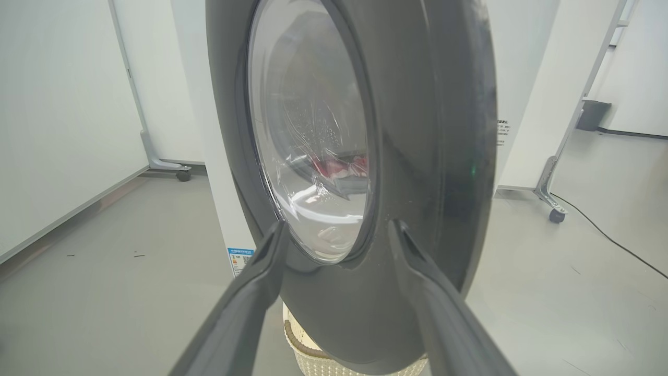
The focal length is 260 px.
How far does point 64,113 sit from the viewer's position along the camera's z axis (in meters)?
0.683

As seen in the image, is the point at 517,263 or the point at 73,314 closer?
the point at 73,314

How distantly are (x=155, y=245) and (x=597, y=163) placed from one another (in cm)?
235.6

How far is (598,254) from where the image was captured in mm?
858

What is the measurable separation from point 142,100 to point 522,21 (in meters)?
1.135

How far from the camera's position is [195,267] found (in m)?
0.603

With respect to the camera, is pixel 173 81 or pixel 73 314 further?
pixel 173 81

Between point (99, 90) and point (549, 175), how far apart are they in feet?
5.458

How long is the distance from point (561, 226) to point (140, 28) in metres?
1.699

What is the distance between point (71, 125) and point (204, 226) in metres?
0.494

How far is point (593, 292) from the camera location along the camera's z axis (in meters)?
0.726

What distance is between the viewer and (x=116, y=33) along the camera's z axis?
2.591 ft

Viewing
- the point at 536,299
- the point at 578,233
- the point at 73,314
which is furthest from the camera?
the point at 578,233

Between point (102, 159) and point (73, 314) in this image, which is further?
point (102, 159)

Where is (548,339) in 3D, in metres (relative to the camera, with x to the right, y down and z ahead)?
(0.524, 0.342, 0.600)

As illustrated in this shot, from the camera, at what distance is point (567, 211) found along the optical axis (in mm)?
987

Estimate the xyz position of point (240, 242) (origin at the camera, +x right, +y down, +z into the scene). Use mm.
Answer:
(-209, 95, 565)

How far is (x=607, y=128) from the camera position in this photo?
217.6cm

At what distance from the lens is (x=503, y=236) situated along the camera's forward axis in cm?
91.4

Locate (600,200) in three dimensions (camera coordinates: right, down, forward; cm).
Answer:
(125.7, 0.5, 115.2)

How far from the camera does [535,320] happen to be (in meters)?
0.645

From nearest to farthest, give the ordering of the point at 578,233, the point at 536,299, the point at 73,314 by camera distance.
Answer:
the point at 73,314 → the point at 536,299 → the point at 578,233

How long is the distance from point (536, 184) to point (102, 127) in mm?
1636
